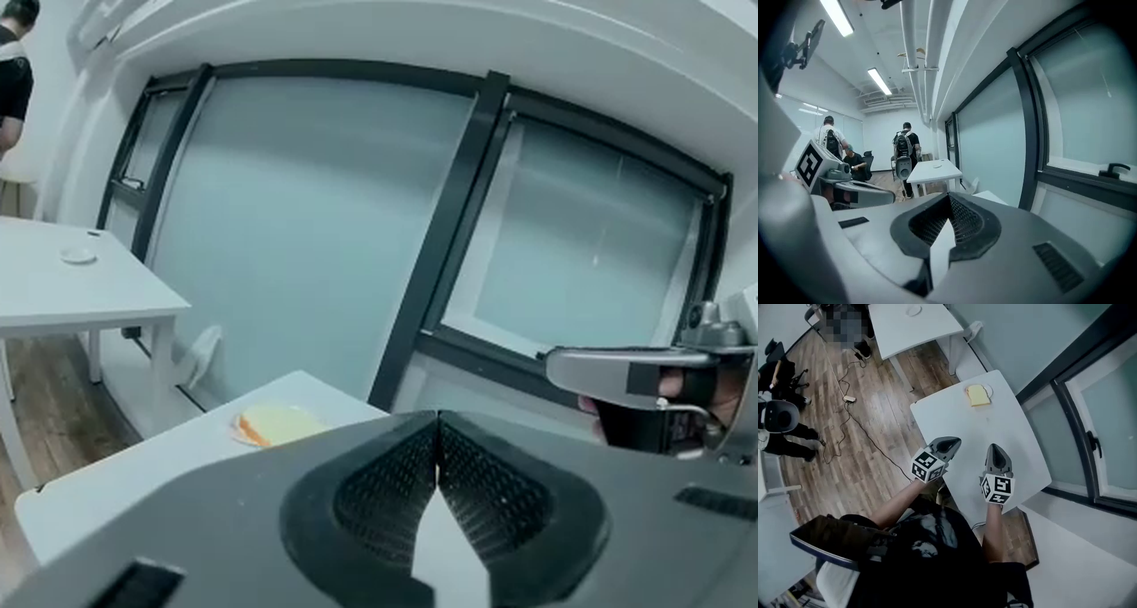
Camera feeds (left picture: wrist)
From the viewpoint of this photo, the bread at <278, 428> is 45.1cm away.
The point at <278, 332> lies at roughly 108.5cm from the camera.
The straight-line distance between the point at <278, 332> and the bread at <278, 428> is 68.1cm.
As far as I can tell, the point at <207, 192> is 122.9cm from the camera.
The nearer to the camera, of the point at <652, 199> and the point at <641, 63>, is the point at <641, 63>.
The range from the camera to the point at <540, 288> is 73.8cm.
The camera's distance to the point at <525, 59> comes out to 51.9cm.
